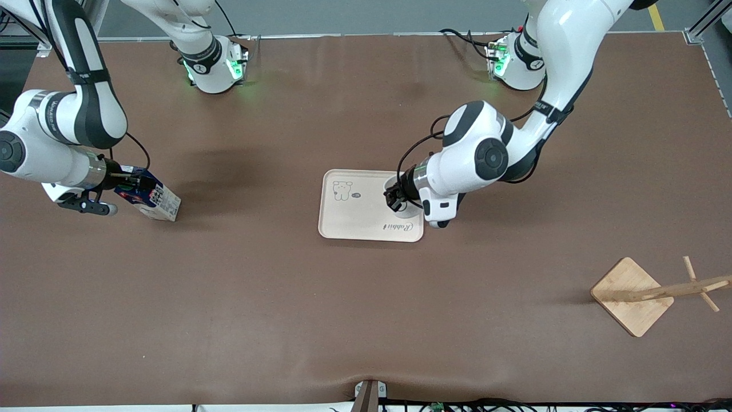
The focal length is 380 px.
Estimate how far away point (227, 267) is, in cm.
107.5
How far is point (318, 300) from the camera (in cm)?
103.9
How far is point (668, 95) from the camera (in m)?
1.26
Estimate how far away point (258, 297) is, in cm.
104.3
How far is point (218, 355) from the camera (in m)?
0.99
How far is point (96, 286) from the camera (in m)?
1.06
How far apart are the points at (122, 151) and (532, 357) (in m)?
1.36
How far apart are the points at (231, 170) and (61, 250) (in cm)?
53.4
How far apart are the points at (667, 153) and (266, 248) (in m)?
1.27
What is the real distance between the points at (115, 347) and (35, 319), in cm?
24.1
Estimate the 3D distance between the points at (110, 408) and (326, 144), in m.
0.91
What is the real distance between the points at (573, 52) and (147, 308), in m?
1.16
